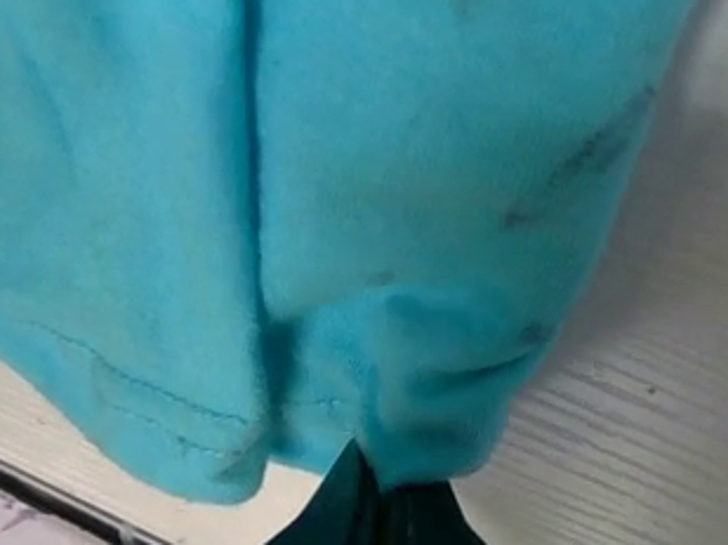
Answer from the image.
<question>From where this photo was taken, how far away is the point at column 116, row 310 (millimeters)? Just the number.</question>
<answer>141</answer>
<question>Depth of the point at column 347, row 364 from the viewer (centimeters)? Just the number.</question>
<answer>13</answer>
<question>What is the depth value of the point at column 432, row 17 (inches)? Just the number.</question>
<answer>4</answer>
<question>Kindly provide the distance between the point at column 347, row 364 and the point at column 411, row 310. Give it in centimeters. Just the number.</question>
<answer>2</answer>
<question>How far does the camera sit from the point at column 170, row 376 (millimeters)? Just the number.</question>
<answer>142</answer>
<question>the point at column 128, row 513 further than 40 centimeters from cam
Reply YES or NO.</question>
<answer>NO.</answer>
